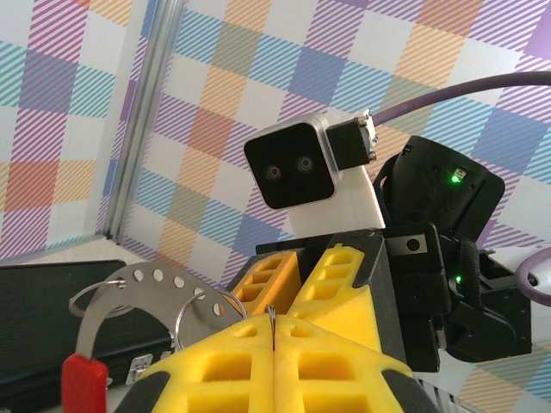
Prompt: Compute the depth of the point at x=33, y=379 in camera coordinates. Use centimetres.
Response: I'd say 32.8 centimetres.

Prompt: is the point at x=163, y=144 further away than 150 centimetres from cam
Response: No

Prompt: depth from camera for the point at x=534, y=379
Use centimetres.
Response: Depth: 60.3 centimetres.

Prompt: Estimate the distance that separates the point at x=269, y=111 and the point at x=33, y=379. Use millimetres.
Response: About 555 millimetres.

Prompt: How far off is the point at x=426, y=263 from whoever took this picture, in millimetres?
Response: I'd say 161 millimetres.

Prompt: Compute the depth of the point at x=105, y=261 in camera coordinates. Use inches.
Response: Roughly 21.4 inches.

